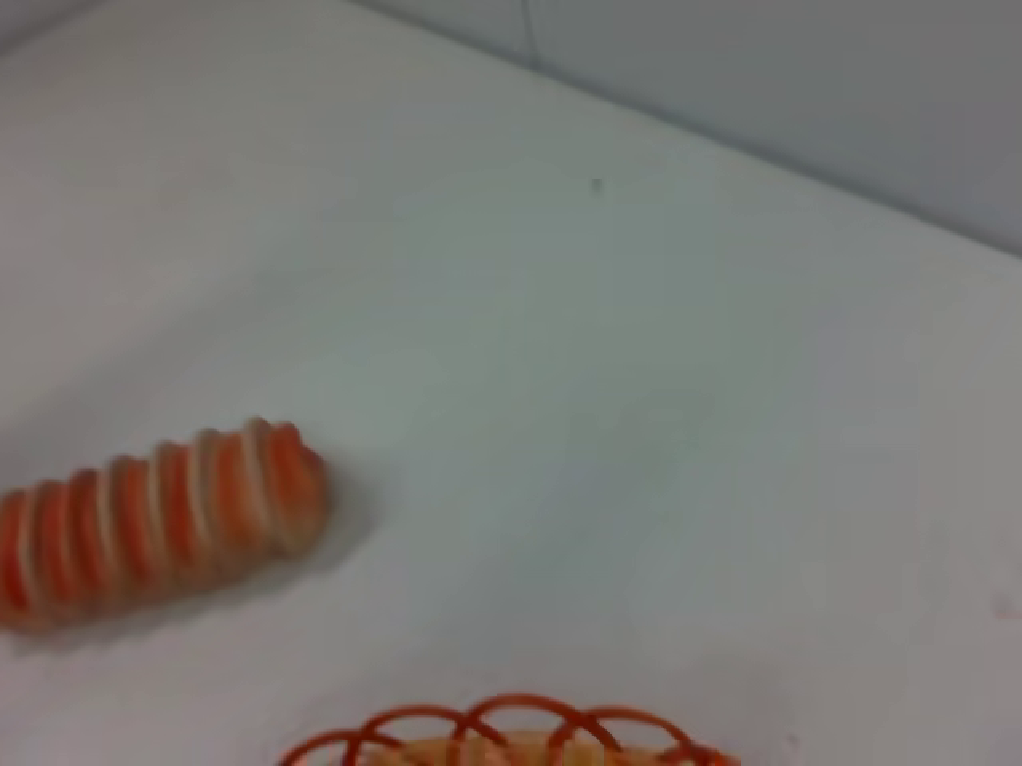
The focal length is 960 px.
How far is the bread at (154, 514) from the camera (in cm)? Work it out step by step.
Real size: about 5.7 cm
Edges: (140, 458), (177, 599)
Size in pixels = sqrt((177 - 140)^2 + (599 - 458)^2) = 146 px
Distance from the camera = focal length * real size / size in pixels = 960 * 5.7 / 146 = 37.5 cm
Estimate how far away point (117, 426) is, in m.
0.468
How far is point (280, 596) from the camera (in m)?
0.389
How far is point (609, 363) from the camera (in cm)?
42.5
